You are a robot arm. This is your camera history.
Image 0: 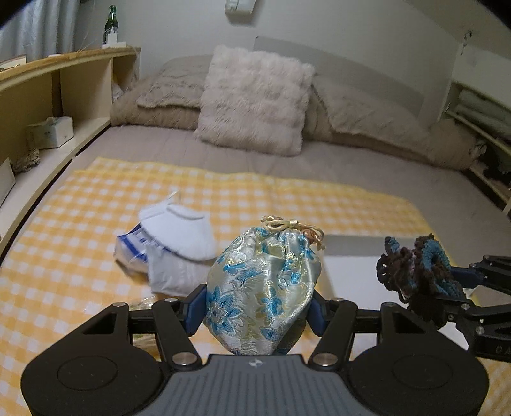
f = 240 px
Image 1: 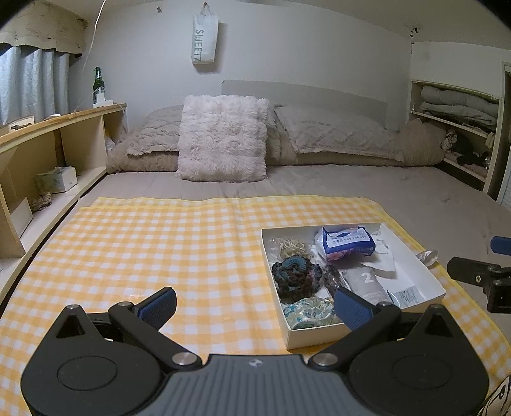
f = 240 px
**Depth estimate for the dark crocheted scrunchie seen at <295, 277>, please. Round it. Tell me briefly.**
Roughly 15 in from the viewpoint.

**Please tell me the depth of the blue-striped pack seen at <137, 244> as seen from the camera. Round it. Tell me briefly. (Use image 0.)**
12 in, roughly.

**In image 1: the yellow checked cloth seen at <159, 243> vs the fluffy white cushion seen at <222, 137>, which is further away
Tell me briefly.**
The fluffy white cushion is further away.

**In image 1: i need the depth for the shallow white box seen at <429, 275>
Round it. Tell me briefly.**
The camera is 15 in from the shallow white box seen at <429, 275>.

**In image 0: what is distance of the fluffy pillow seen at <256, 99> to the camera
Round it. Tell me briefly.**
Looks like 26 in.

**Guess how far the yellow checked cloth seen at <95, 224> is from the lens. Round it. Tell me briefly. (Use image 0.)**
It's 14 in away.

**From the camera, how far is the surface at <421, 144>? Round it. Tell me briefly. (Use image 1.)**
Somewhere near 46 in.

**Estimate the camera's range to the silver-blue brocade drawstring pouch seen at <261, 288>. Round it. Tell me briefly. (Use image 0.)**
Its depth is about 5 in.

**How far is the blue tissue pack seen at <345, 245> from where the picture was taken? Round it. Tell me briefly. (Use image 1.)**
It's roughly 18 in from the lens.

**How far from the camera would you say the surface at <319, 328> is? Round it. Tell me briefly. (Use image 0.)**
I'd estimate 4 in.

